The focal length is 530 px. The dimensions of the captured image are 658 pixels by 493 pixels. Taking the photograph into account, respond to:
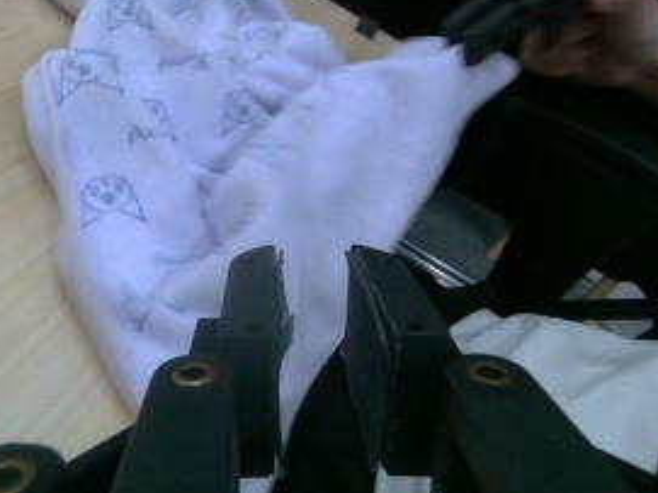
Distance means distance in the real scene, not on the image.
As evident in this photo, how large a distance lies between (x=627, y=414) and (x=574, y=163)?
0.202m

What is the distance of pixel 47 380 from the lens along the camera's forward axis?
16.8cm

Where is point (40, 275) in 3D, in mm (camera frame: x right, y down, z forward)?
(-112, 11, 192)

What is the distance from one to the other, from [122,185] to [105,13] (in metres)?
0.116

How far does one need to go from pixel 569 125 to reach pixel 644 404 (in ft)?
0.654

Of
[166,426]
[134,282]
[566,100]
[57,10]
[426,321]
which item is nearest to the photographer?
[166,426]

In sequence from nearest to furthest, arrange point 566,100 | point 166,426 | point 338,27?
point 166,426 → point 566,100 → point 338,27

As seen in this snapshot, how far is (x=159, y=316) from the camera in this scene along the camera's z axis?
0.184 m

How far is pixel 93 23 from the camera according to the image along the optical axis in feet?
0.863

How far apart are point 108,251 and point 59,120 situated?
0.222 feet

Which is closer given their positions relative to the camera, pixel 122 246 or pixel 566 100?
pixel 122 246

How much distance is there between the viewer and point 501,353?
33.7cm

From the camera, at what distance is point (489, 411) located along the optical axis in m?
0.065

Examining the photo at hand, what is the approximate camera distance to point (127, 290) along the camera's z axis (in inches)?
7.32

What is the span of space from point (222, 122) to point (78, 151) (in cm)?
8.1

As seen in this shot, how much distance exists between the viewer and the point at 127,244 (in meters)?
0.199

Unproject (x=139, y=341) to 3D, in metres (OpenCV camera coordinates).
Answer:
(-0.068, 0.034, 0.181)

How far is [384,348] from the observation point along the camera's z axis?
8.0 centimetres

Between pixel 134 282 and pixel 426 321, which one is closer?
pixel 426 321

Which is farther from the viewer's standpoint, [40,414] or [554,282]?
[554,282]

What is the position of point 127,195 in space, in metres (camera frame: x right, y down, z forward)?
(-0.085, -0.021, 0.213)

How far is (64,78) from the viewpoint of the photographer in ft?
0.750

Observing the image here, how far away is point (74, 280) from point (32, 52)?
0.547 ft
